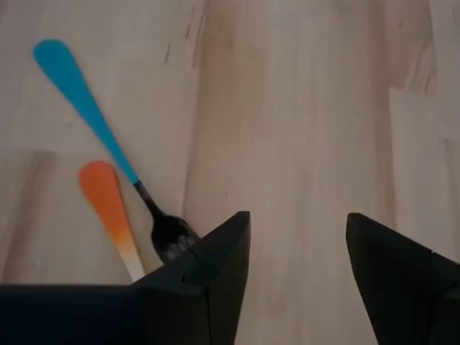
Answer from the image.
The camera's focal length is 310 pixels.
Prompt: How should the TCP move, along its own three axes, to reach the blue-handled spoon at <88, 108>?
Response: In the end effector's own frame, reaching the blue-handled spoon at <88, 108> takes a move of 11.3 centimeters left, 3.2 centimeters up and 7.5 centimeters forward.

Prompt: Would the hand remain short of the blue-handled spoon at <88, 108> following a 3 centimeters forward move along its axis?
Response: yes

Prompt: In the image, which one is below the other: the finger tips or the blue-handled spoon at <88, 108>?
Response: The finger tips appear below the blue-handled spoon at <88, 108> in the image.

